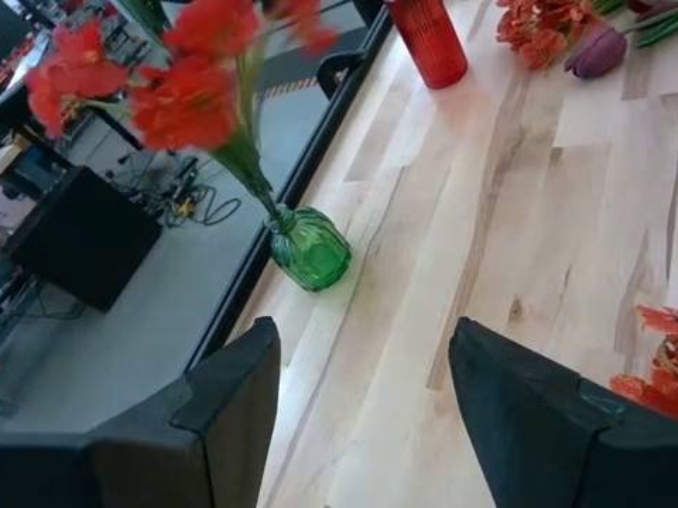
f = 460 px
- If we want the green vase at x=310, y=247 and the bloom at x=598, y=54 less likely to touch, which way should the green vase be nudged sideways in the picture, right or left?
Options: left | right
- left
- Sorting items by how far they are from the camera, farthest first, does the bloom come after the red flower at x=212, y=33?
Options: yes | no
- no
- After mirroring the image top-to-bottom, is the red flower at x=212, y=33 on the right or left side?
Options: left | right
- left
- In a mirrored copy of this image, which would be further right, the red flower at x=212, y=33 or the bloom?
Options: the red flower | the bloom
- the red flower
